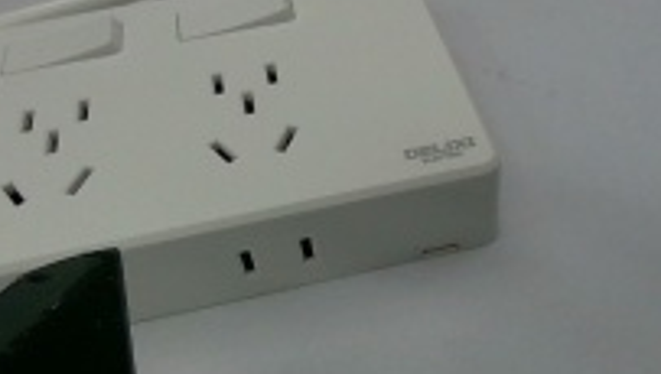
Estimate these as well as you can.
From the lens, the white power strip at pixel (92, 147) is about 16.0 cm away.
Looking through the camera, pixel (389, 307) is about 15.1 cm away.
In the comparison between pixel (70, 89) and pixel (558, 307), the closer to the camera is pixel (558, 307).
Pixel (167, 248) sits 14.3 cm from the camera.
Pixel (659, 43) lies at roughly 19.8 cm from the camera.
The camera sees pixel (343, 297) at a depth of 15.4 cm.
